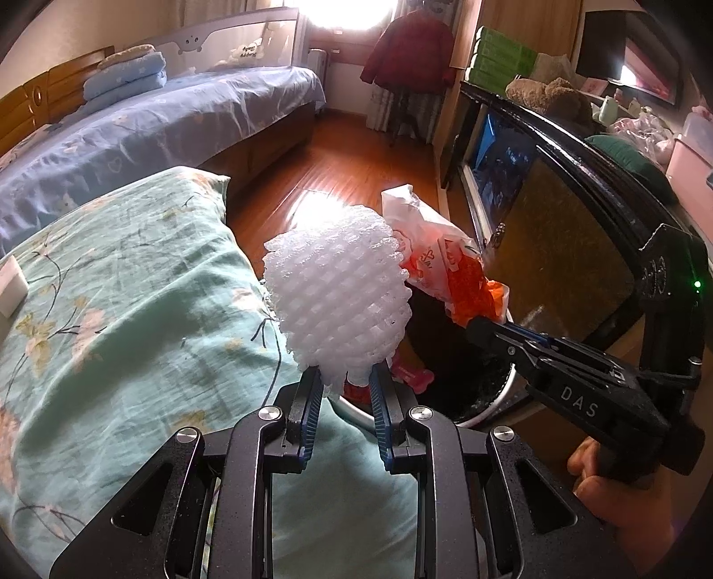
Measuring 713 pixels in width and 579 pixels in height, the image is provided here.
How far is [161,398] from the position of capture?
12.7cm

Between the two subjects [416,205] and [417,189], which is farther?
[417,189]

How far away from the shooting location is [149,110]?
0.448 meters

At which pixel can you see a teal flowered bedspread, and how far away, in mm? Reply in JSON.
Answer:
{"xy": [111, 303], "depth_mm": 160}

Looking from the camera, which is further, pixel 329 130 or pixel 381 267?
pixel 329 130

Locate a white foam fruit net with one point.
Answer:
(338, 293)

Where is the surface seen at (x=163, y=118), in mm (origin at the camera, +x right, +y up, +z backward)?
(-452, 439, -479)

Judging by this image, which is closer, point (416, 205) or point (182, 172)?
point (416, 205)

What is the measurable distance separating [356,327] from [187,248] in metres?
0.176

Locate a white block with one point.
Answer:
[11,287]

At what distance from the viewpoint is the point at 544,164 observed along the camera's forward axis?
12.78 inches

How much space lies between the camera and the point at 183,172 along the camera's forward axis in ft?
0.960

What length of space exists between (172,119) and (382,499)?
81.3 cm

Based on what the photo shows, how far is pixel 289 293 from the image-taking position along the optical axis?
99 millimetres

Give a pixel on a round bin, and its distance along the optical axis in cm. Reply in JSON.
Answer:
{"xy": [462, 378], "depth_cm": 24.9}

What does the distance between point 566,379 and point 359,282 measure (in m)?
0.095

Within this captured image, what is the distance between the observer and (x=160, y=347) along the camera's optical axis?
0.482ft

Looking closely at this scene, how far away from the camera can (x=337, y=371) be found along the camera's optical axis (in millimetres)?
102

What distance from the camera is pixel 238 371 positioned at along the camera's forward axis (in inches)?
5.59

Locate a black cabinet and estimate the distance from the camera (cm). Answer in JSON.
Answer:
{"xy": [556, 214], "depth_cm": 29.5}

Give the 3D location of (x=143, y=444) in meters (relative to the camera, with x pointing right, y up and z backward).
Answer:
(-0.112, -0.085, -0.106)

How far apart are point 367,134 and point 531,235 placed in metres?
1.909
